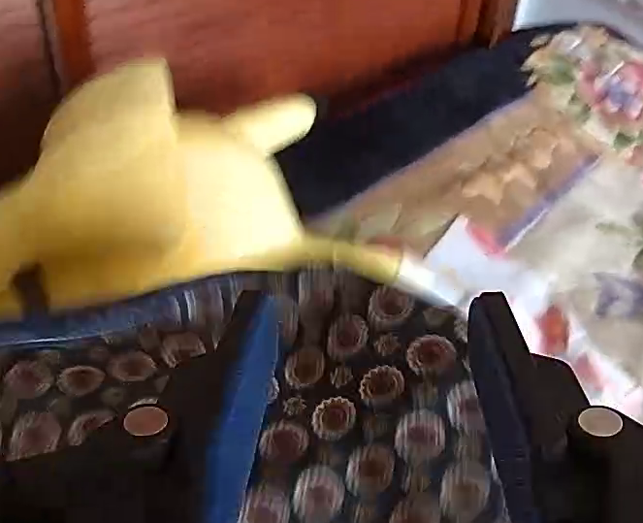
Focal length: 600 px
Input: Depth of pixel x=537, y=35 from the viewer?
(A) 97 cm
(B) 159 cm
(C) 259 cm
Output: A
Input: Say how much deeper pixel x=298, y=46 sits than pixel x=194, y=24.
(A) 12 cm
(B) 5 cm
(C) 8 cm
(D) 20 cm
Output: A
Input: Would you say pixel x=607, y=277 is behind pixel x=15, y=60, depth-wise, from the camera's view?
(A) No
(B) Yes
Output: B
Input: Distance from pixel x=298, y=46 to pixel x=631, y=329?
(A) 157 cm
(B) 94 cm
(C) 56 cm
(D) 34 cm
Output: C
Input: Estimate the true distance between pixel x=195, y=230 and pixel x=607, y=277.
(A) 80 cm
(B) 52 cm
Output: B
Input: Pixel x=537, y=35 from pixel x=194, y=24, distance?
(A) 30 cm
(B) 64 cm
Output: B
